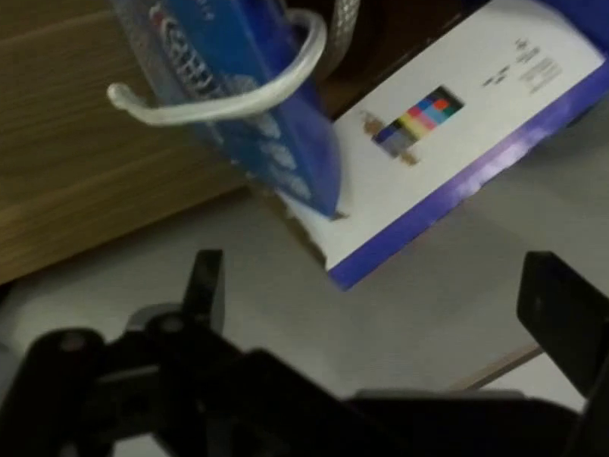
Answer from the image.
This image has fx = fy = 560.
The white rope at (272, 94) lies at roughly 6.7 inches from the camera.
